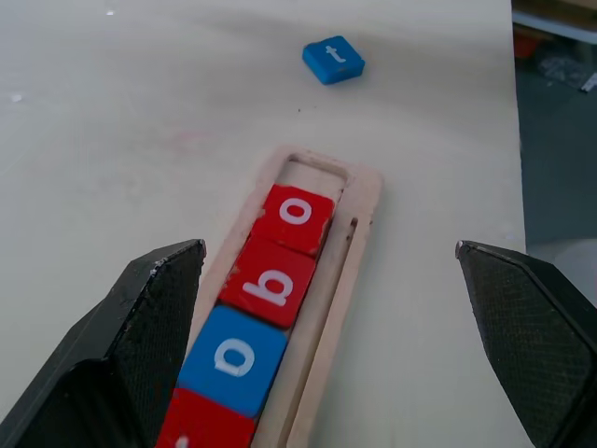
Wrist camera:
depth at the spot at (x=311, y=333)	14cm
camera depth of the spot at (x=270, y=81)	23cm
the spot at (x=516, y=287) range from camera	7cm
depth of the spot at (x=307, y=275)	15cm
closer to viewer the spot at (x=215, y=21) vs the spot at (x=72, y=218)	The spot at (x=72, y=218)
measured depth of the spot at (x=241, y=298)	14cm
